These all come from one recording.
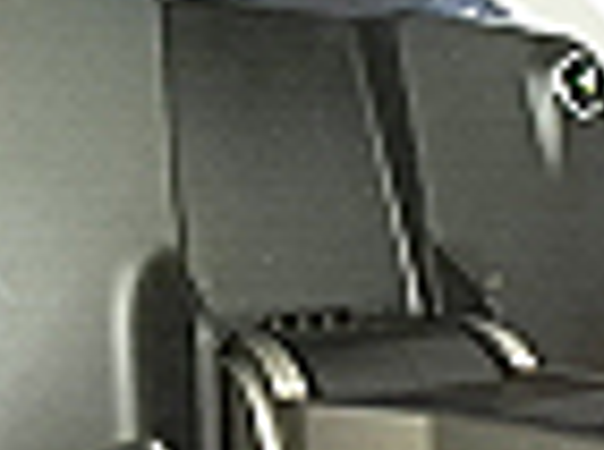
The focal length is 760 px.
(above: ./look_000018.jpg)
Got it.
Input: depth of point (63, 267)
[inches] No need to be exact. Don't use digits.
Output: Seventeen inches.
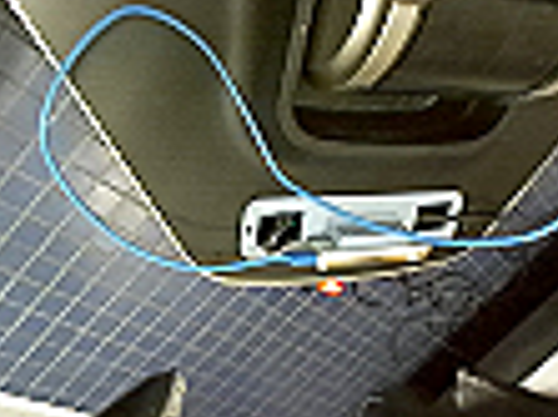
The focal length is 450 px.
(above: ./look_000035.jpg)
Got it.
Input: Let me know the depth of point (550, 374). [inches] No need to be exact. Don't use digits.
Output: Thirty-eight inches.
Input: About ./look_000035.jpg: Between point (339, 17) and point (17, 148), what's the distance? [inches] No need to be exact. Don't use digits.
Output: Nineteen inches.
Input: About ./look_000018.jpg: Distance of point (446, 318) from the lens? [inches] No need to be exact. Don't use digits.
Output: Eighteen inches.
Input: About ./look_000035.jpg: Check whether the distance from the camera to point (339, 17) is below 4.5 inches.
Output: No.
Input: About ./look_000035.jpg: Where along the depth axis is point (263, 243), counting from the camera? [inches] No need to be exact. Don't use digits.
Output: Fifteen inches.
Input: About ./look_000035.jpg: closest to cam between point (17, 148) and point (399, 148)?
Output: Point (399, 148).
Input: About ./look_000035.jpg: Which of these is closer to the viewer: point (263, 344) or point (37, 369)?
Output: Point (37, 369).
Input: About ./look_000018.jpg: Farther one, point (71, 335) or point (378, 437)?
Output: Point (71, 335).
